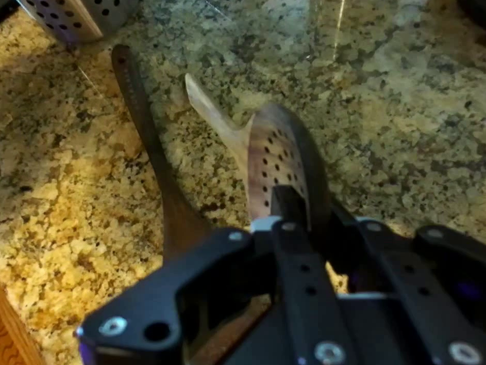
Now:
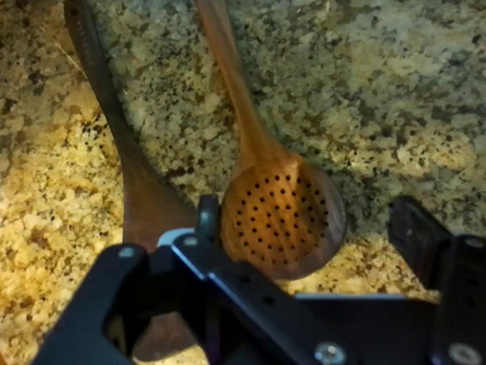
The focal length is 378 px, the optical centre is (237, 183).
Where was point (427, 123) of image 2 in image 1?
[427, 174]
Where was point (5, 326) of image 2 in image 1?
[52, 341]
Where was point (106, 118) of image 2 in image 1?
[148, 155]
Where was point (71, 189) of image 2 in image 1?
[114, 218]
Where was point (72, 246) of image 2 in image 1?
[116, 270]
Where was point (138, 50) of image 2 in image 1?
[176, 96]
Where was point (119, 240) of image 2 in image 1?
[158, 266]
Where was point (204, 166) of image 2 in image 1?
[234, 203]
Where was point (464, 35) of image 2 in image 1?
[458, 101]
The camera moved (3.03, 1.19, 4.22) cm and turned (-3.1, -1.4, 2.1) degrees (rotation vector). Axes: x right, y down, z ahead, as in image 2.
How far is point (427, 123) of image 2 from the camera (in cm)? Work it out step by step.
Same point in image 1: (427, 174)
Lens distortion: small
Without the rotation = (427, 174) rotated by (3.1, 1.4, -2.1) degrees = (439, 146)
Disparity in y = 146 - 123 = 23 px
Pixels from centre = 146 - 183 = -37 px
Depth = (focal length * move down - pixels from centre * move ahead) / disparity = (378 * 1.19 - (-37) * 4.22) / 23 = (449.82 - (-156.14)) / 23 = 605.96 / 23 = 26.3 cm
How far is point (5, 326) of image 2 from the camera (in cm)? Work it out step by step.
Same point in image 1: (52, 341)
Lens distortion: small
Without the rotation = (52, 341) rotated by (3.1, 1.4, -2.1) degrees = (72, 322)
Disparity in x = 72 - 5 = 67 px
Pixels from centre = 72 - 237 = -165 px
Depth = (focal length * move right - pixels from centre * move ahead) / disparity = (378 * 3.03 - (-165) * 4.22) / 67 = (1145.34 - (-696.3)) / 67 = 1841.64 / 67 = 27.5 cm
